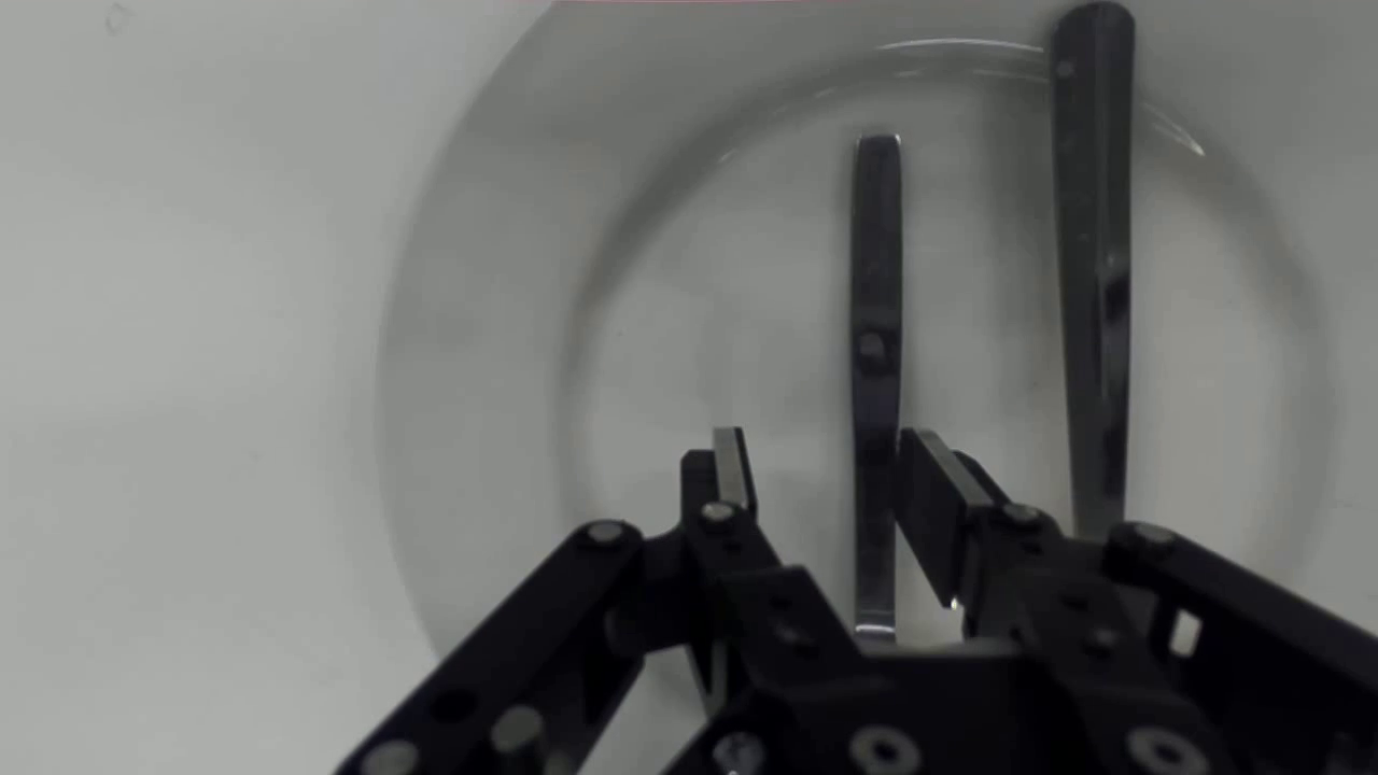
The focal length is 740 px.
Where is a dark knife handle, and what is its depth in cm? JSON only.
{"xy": [879, 269], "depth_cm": 17.2}
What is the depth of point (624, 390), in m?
0.186
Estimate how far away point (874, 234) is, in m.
0.172
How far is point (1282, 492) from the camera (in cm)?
17.1
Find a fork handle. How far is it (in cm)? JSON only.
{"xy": [1093, 248], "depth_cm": 15.8}
